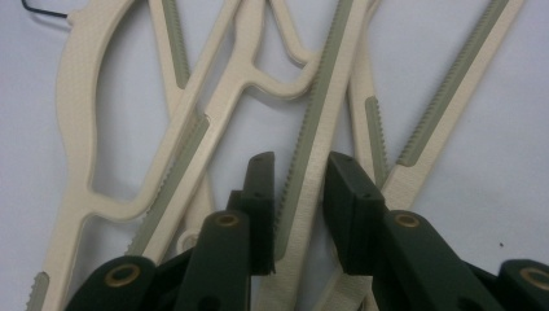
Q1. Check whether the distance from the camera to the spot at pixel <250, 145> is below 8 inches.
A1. yes

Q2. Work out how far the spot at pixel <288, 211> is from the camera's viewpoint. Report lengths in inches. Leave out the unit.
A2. 3.3

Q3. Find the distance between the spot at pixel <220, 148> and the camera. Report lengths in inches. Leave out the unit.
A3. 4.6

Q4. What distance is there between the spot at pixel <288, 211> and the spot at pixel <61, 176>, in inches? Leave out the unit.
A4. 3.8

